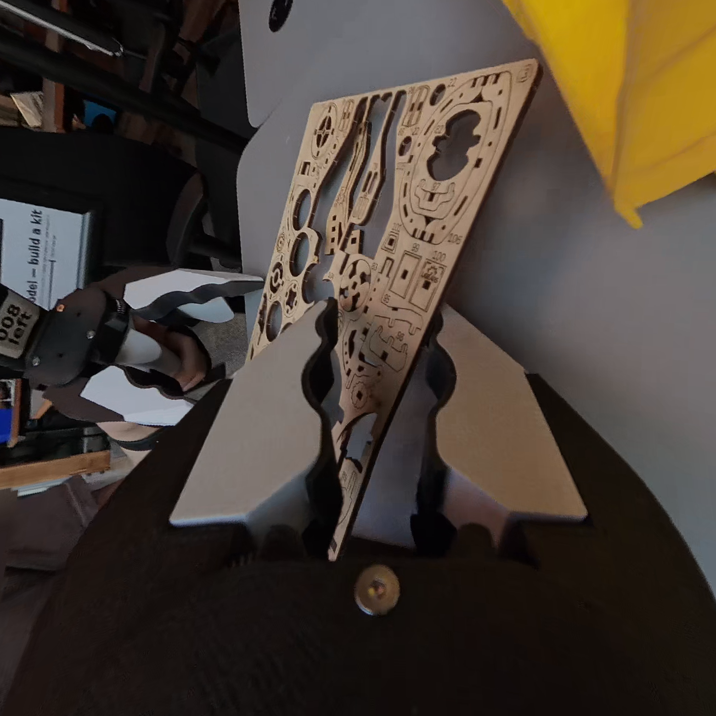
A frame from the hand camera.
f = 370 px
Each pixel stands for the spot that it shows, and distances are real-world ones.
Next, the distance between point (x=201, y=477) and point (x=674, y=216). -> 13.3 centimeters
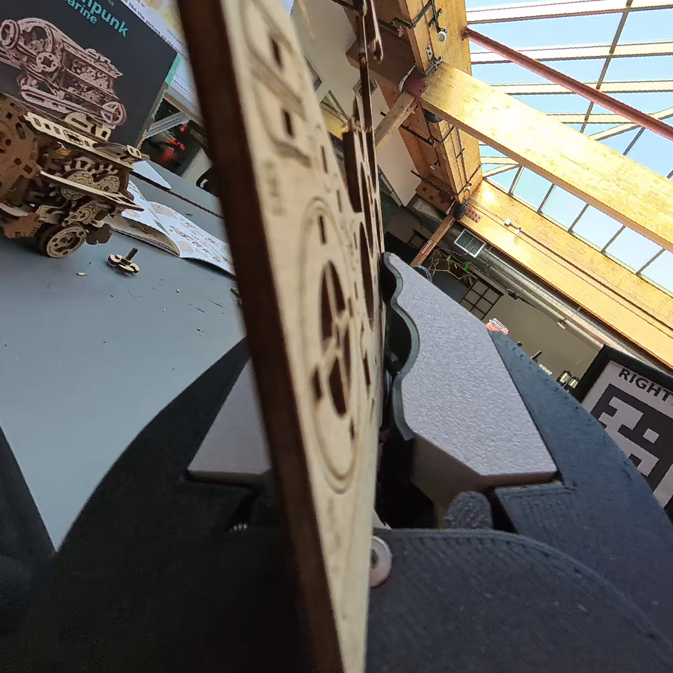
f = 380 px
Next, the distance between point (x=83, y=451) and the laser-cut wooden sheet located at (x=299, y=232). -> 17.1 centimeters
